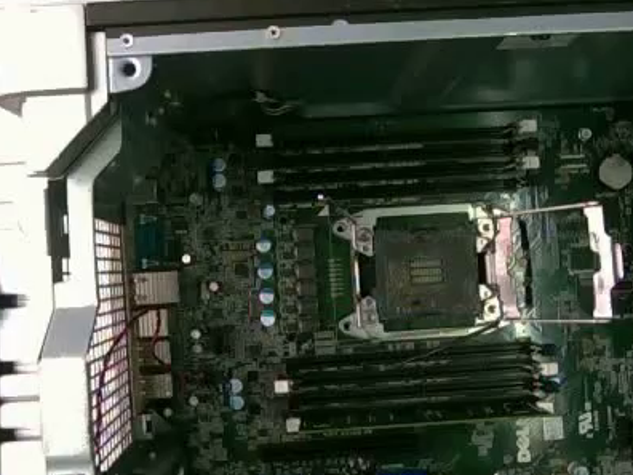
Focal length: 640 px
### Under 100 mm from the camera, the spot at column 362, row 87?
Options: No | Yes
No

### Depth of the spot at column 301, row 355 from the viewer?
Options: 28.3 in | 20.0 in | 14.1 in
14.1 in

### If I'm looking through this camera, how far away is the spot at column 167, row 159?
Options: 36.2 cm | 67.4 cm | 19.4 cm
36.2 cm

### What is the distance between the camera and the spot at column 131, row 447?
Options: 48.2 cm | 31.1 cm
31.1 cm

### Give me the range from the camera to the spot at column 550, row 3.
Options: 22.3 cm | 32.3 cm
22.3 cm

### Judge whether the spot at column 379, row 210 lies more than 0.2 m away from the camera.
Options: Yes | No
Yes

